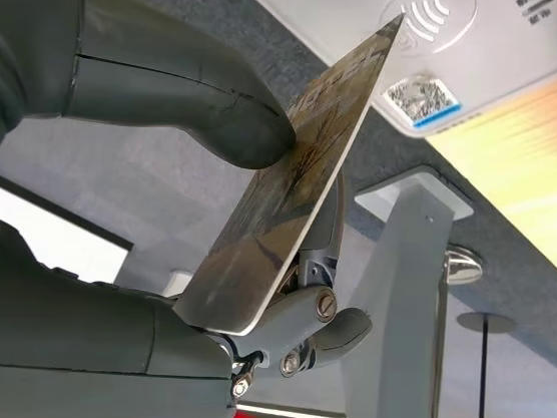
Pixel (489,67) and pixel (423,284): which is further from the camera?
pixel (423,284)
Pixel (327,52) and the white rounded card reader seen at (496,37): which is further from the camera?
pixel (327,52)
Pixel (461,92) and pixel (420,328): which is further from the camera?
pixel (420,328)
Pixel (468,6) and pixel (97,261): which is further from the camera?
pixel (97,261)
